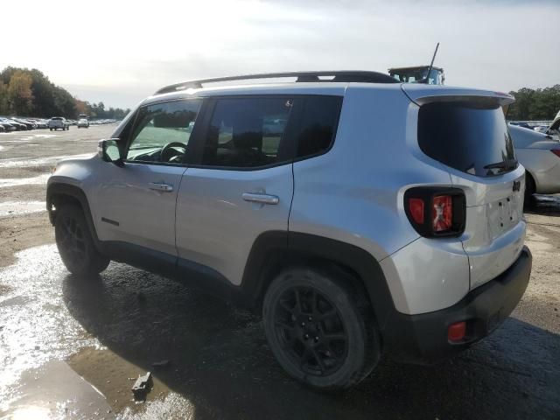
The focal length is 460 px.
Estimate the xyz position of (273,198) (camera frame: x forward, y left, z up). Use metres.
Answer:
(2.79, 0.04, 0.07)

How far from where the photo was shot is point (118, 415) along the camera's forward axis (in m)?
2.69

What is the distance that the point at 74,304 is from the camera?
166 inches

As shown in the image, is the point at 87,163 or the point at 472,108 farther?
the point at 87,163

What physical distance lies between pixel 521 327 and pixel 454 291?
73.0 inches

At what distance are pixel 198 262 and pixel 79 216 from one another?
6.24 ft

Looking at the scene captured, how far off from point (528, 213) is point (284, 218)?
23.5 feet

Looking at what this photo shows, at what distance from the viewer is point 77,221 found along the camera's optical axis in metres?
4.66

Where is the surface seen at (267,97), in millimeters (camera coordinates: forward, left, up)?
(3094, 86, 761)

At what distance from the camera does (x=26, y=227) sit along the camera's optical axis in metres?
6.93

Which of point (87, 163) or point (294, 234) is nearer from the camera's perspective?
point (294, 234)

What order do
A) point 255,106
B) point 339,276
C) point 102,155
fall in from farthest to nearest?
point 102,155, point 255,106, point 339,276

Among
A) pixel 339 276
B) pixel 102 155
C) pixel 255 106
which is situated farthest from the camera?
pixel 102 155

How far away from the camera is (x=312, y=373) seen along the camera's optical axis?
2846 mm

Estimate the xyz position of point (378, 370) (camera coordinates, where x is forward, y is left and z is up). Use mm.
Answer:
(3113, -670, -1093)

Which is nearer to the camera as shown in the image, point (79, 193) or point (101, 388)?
point (101, 388)

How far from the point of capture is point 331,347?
277 cm

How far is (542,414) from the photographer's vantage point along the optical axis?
2645mm

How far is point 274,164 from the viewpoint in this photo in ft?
9.48

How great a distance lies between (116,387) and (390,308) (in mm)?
1842

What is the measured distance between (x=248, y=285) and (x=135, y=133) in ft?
6.36

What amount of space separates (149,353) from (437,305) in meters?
2.13

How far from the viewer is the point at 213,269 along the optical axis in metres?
3.29
